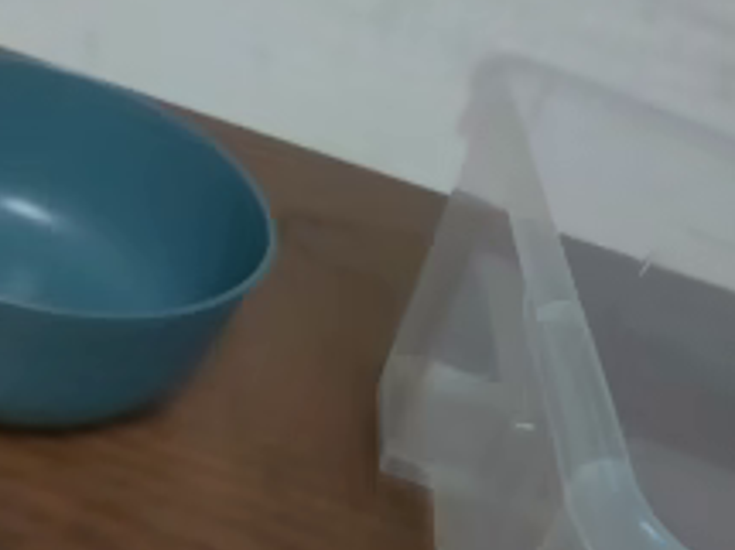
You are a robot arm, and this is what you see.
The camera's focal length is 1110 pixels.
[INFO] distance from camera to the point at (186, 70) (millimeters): 593
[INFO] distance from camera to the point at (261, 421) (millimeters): 398
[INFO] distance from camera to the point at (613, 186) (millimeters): 402
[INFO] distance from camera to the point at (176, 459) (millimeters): 363
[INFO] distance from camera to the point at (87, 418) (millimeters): 341
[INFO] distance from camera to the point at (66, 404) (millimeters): 329
